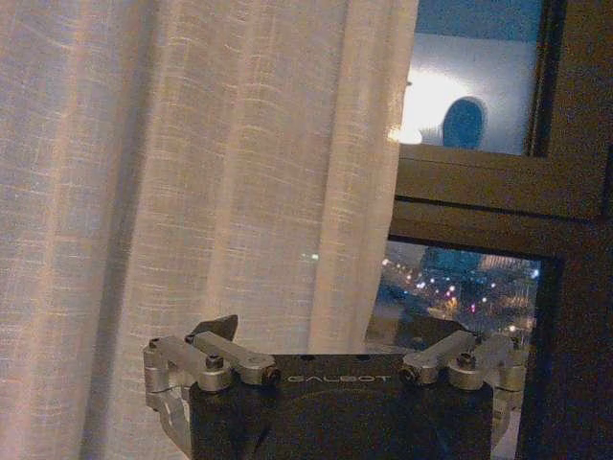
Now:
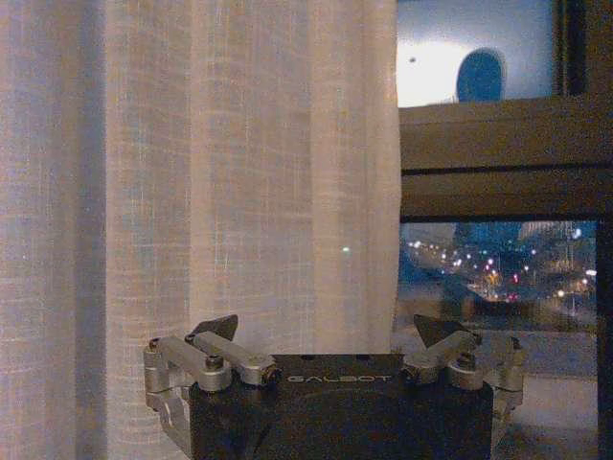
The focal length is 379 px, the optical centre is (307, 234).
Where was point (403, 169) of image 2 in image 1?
[397, 195]
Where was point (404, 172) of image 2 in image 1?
[397, 197]
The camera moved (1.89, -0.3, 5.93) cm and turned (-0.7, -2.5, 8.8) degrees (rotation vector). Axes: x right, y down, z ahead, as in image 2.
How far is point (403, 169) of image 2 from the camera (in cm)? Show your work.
Match in image 1: (397, 195)
Lens distortion: small
With the camera's turn undone = (397, 195) rotated by (0.7, 2.5, -8.8) degrees = (407, 175)
Disparity in y = 175 - 169 = 6 px, too small to triangulate
Depth ≈ 41.1 cm
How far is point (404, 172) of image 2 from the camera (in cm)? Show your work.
Match in image 1: (397, 197)
Lens distortion: small
With the camera's turn undone = (397, 197) rotated by (0.7, 2.5, -8.8) degrees = (408, 177)
Disparity in y = 177 - 172 = 5 px, too small to triangulate
Depth ≈ 41.8 cm
